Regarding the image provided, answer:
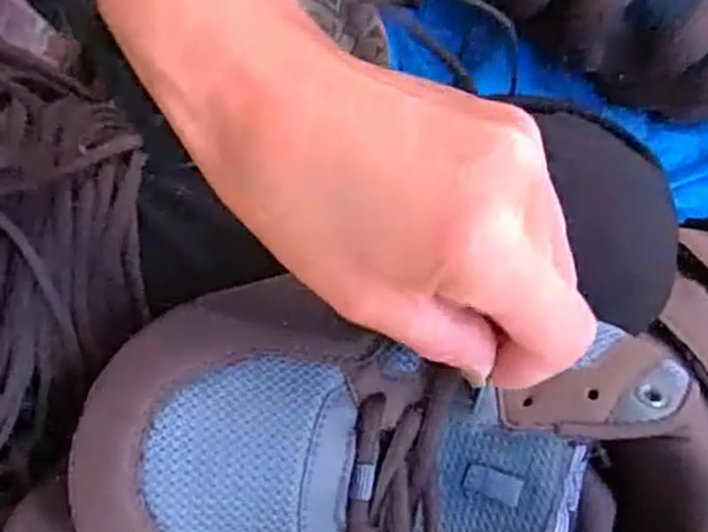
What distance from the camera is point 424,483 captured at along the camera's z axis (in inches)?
9.81

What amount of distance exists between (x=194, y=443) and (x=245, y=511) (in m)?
0.026

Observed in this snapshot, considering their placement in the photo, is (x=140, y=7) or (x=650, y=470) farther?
(x=650, y=470)

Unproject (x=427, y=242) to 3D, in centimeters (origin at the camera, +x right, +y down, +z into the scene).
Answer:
(1.7, -0.5, 18.6)

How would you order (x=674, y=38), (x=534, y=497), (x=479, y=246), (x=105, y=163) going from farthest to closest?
(x=674, y=38) → (x=105, y=163) → (x=534, y=497) → (x=479, y=246)

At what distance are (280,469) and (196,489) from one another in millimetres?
25

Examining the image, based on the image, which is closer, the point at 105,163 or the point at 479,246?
the point at 479,246

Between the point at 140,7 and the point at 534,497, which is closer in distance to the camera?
the point at 140,7

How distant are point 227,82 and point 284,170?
24 mm

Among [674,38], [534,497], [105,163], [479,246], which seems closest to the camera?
[479,246]

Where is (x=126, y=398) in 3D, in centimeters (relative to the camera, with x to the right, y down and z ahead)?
(-6.5, 3.8, 23.3)

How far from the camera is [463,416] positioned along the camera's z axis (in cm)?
24.8

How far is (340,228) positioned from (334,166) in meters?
0.014

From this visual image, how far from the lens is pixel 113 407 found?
23.2cm

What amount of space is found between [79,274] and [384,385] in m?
0.129

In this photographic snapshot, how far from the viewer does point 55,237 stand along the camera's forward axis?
30.2cm

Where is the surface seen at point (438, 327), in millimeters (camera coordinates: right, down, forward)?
(23, 17, 216)

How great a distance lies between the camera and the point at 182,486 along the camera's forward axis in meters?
0.228

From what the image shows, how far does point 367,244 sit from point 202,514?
0.098 metres

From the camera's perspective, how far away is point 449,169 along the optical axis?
7.48 inches

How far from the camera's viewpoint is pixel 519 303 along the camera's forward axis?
0.194 m

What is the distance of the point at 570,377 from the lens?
0.244m

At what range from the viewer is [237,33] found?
0.653 ft
